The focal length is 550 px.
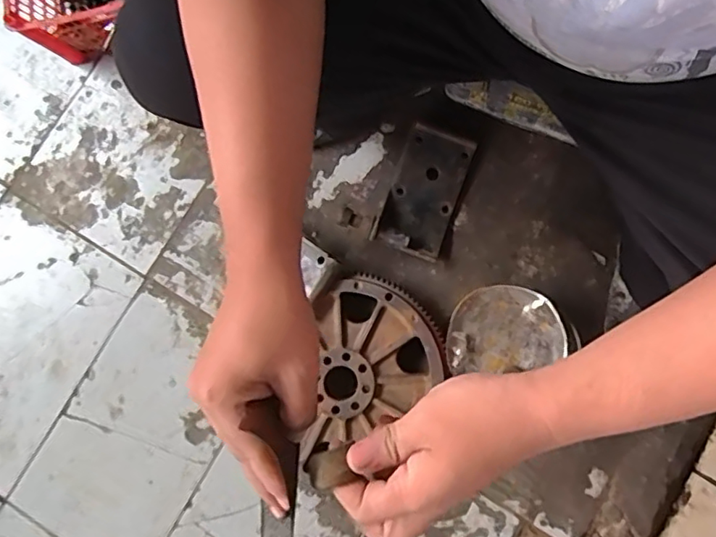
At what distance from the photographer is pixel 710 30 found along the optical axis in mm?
285

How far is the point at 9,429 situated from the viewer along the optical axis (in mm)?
958

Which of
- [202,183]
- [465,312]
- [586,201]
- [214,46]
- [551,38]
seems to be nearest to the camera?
[214,46]

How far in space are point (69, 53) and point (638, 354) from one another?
95.0 cm

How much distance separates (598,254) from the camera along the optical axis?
80.4 centimetres

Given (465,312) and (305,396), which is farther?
(465,312)

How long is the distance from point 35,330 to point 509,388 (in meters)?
0.859

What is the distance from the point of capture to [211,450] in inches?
35.61

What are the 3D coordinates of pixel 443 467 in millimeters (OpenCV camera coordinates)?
(53, 114, 339)

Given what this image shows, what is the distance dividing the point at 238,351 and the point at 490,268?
55.7cm

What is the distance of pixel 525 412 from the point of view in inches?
12.90

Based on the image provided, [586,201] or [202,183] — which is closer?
[586,201]

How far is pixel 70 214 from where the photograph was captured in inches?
37.54

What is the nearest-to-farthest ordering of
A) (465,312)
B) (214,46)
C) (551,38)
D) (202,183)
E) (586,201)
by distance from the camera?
1. (214,46)
2. (551,38)
3. (465,312)
4. (586,201)
5. (202,183)

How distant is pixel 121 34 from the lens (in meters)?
0.444

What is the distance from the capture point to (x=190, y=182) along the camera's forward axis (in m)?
0.924

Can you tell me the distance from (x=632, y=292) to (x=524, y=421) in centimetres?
49.6

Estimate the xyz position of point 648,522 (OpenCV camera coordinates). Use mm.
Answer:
(407, 346, 772)

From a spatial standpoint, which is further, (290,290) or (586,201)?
(586,201)

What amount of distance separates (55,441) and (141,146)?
47.4 centimetres

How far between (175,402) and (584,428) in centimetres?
71.9

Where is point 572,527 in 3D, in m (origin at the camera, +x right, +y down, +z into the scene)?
(0.308, 0.358, 0.798)

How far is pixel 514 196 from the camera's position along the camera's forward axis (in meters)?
0.833
